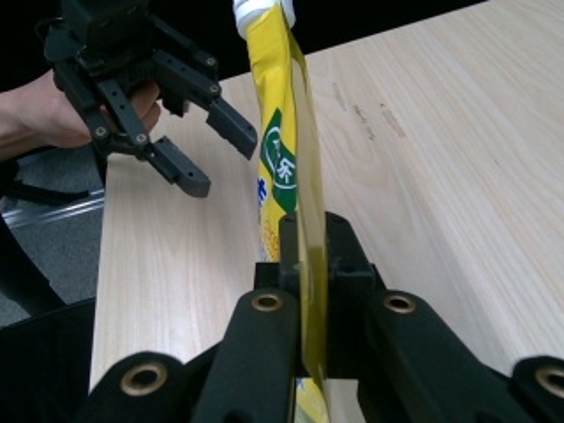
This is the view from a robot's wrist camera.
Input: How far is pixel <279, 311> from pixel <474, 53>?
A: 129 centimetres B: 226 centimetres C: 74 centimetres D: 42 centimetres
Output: D
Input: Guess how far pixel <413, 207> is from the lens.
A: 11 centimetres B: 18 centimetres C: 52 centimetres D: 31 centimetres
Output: D
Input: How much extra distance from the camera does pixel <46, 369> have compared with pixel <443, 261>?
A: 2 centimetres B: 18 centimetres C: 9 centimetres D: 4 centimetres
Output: C
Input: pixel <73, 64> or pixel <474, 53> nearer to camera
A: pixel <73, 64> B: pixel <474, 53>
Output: A
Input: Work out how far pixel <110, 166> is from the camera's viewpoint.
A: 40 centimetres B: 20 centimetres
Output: A
